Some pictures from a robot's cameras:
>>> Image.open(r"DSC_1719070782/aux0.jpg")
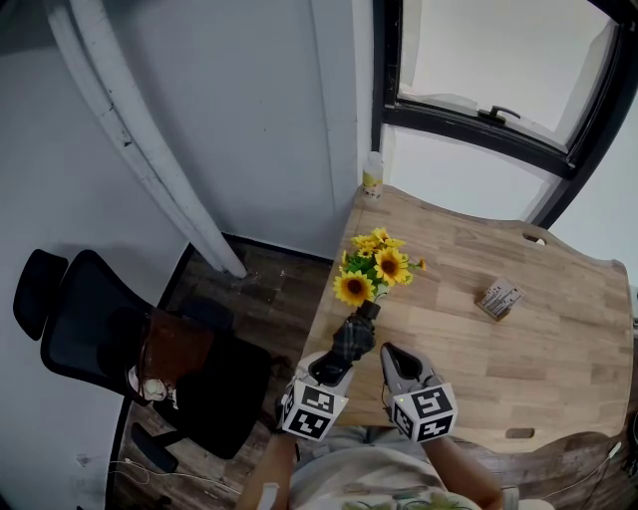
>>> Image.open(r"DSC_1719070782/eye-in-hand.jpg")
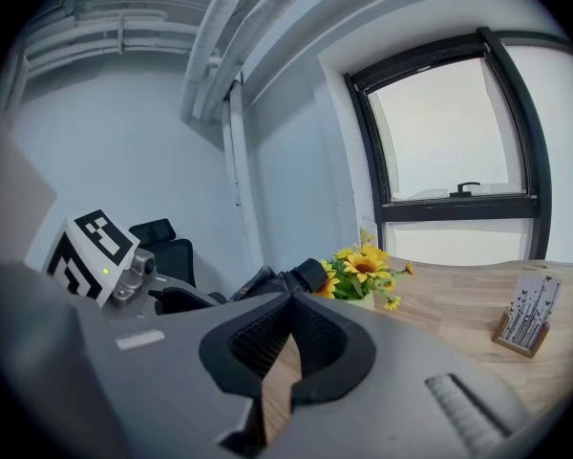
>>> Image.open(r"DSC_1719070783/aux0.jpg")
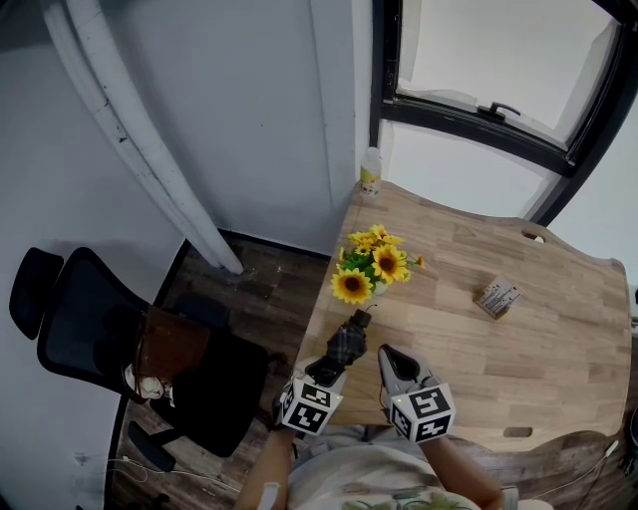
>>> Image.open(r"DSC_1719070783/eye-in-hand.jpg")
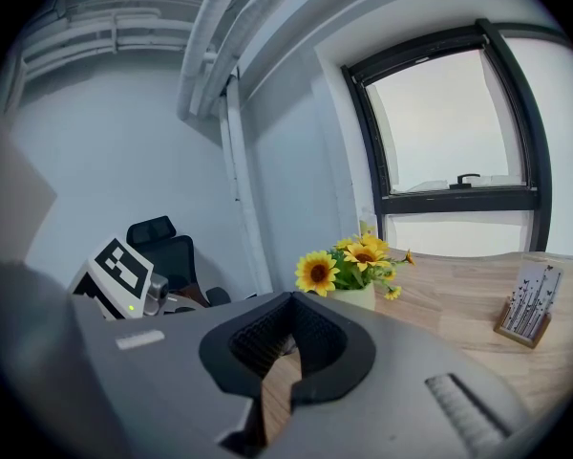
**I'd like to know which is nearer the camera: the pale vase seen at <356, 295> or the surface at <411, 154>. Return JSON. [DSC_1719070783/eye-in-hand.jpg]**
{"answer": "pale vase seen at <356, 295>"}

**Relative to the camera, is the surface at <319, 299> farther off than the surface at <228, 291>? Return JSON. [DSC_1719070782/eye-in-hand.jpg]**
{"answer": false}

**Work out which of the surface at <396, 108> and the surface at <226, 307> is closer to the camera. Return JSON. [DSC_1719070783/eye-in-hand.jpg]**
{"answer": "surface at <226, 307>"}

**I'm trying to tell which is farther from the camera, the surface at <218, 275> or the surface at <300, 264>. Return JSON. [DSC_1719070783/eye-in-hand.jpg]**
{"answer": "surface at <218, 275>"}

